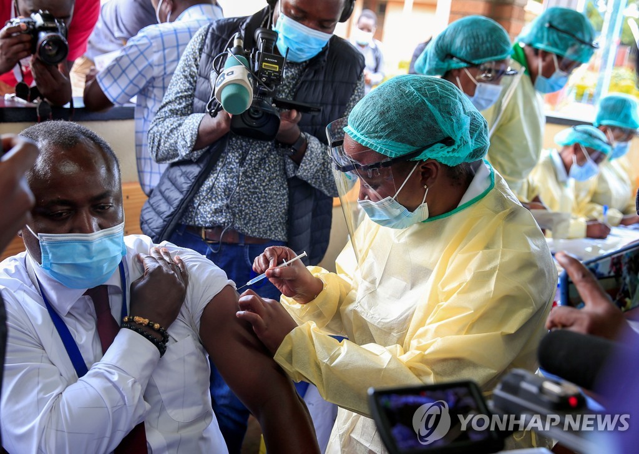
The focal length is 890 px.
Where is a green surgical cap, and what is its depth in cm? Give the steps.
Pixel: (419, 120)
Opposite edges: (351, 111), (487, 132)
Size in pixels = √((487 − 351)² + (132 − 111)²) = 138 px
Physical size ≈ 25.7 cm
Distance = focal length × physical size / size in pixels = 890 × 25.7 / 138 = 165.7 cm
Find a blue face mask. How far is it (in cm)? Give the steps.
Pixel: (82, 256)
Opposite edges: (42, 261), (125, 251)
Size in pixels = √((125 − 42)² + (261 − 251)²) = 84 px
Physical size ≈ 15.2 cm
Distance = focal length × physical size / size in pixels = 890 × 15.2 / 84 = 161.0 cm
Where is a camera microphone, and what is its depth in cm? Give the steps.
Pixel: (575, 356)
Opposite edges: (537, 351), (606, 361)
Size in pixels = √((606 − 537)² + (361 − 351)²) = 70 px
Physical size ≈ 9.0 cm
Distance = focal length × physical size / size in pixels = 890 × 9.0 / 70 = 114.4 cm
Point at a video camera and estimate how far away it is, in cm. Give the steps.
Pixel: (252, 87)
Opposite edges: (255, 30), (258, 139)
Size in pixels = √((258 − 255)² + (139 − 30)²) = 109 px
Physical size ≈ 24.1 cm
Distance = focal length × physical size / size in pixels = 890 × 24.1 / 109 = 196.8 cm
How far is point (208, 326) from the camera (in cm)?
174.3
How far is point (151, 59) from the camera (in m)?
2.381
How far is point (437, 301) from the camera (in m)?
1.676
